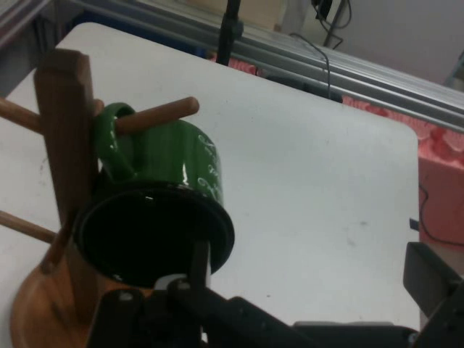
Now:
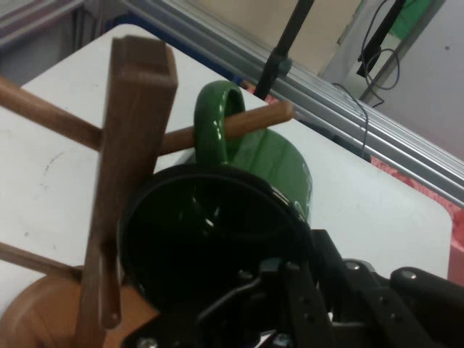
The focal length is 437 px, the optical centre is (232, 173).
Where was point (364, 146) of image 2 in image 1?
[329, 86]
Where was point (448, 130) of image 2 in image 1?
[409, 54]
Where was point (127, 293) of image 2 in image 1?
hidden
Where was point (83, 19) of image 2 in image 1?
[43, 27]
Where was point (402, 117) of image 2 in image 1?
[364, 51]
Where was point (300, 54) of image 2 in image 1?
[251, 13]
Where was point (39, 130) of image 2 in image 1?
[26, 137]
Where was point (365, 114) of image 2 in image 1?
[324, 57]
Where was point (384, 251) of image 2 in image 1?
[357, 175]
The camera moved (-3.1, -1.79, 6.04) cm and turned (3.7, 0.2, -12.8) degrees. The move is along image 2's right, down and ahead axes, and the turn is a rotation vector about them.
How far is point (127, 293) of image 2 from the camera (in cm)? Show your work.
In image 1: hidden, so can't triangulate
Depth ≈ 42.6 cm
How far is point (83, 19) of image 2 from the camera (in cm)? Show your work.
In image 1: (43, 27)
Lens distortion: small
Corrected for the turn = (43, 27) rotated by (-3.7, -0.2, 12.8) degrees = (79, 20)
Disparity in x = 79 - 83 = -4 px, too small to triangulate
Depth ≈ 96.5 cm
